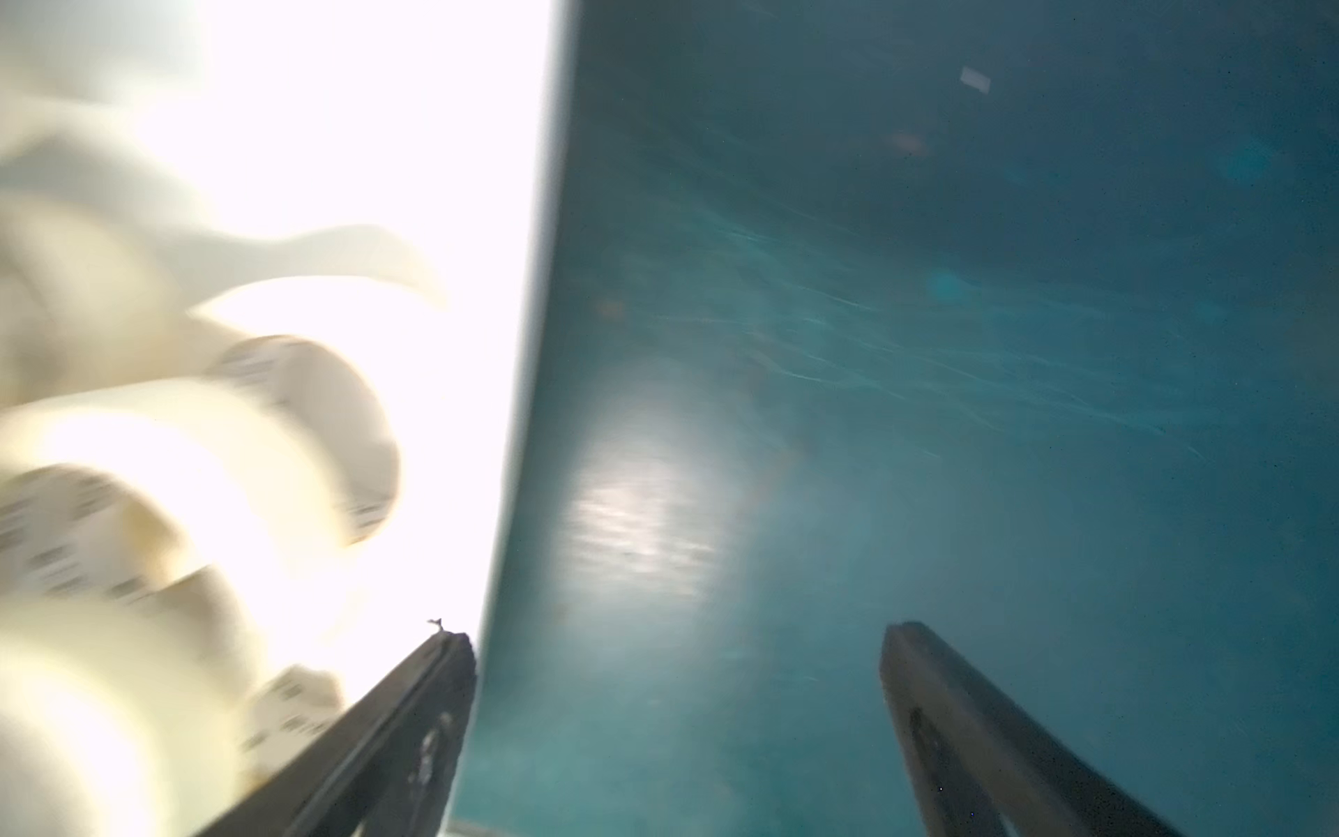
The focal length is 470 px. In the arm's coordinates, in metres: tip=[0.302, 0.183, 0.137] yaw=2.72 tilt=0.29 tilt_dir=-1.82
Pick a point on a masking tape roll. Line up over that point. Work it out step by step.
Masking tape roll: at (164, 480)
Where the gripper would land: (682, 473)
Offset right in the picture ~ -0.151 m
Offset up in the picture ~ 0.022 m
Picture right, in the arm's axes = (cos(yaw), sin(yaw)) = (cos(2.72), sin(2.72)) = (-0.912, 0.409)
Picture up, in the arm's axes = (-sin(yaw), cos(yaw)) = (-0.409, -0.912)
Move = offset right * picture right + offset up * picture up = -0.151 * (-0.912, 0.409) + 0.022 * (-0.409, -0.912) = (0.129, -0.082) m
Goal = tip + move = (0.302, 0.183) + (0.129, -0.082) = (0.431, 0.101) m
Distance to move = sqrt(0.129**2 + (-0.082)**2) = 0.153 m
Already lined up (within 0.02 m)? 0.153 >= 0.02, so no
